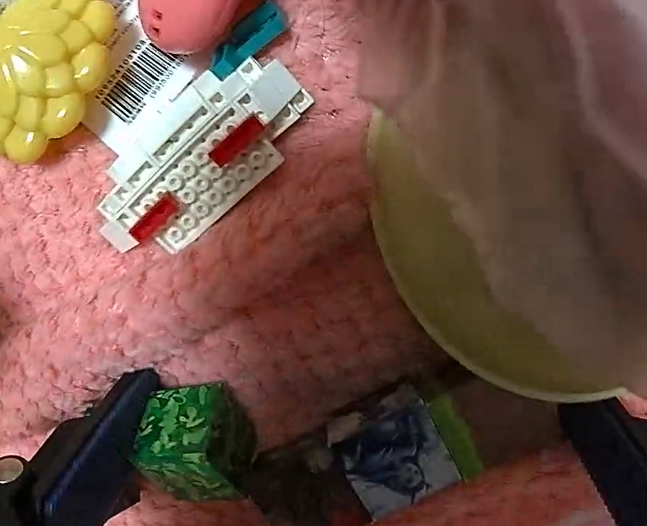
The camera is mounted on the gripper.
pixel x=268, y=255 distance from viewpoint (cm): 10.2
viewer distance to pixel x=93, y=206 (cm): 9.9
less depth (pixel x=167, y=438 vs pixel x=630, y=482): pixel x=630, y=482
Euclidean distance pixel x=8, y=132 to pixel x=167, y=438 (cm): 7.5
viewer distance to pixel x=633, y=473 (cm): 7.4
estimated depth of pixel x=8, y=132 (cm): 8.7
